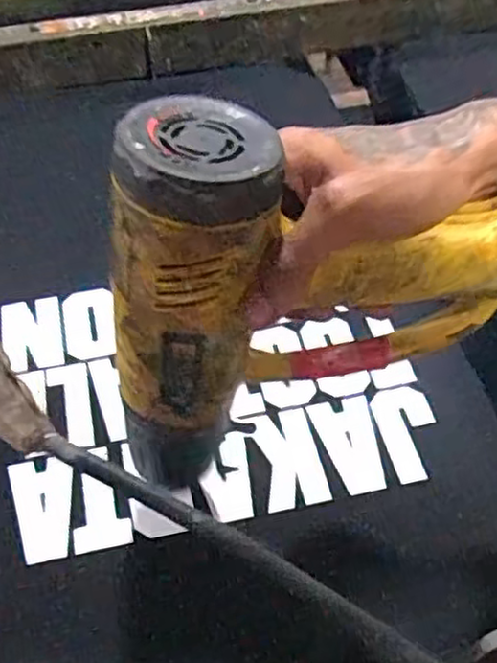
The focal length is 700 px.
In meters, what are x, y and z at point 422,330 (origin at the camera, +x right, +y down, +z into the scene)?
(0.092, 0.000, 0.374)

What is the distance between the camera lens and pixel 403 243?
322 millimetres

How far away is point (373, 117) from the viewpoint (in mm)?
887

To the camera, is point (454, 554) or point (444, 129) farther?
point (454, 554)

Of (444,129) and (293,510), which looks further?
(293,510)

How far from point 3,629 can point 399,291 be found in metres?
0.309

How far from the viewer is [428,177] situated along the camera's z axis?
0.305m

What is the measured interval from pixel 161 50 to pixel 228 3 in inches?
3.40

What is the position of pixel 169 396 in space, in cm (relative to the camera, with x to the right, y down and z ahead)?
(-4.0, 3.3, 35.0)

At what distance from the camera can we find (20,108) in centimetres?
80.6

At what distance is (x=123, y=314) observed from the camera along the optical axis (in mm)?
328

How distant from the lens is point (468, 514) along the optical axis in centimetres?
46.5

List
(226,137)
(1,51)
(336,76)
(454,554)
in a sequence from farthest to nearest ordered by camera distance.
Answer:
(336,76) > (1,51) > (454,554) > (226,137)

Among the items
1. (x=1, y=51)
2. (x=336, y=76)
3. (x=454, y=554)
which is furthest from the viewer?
(x=336, y=76)

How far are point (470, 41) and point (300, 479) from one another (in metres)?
0.613

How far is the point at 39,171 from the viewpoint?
851mm

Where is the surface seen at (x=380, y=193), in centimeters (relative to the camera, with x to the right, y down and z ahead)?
(5.5, -5.6, 29.9)

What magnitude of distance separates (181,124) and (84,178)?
603 mm

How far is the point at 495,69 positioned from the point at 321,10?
223 mm

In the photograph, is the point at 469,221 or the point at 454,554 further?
the point at 454,554

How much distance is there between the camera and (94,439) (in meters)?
0.500

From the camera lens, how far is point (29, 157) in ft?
2.755

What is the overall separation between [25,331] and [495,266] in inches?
15.09
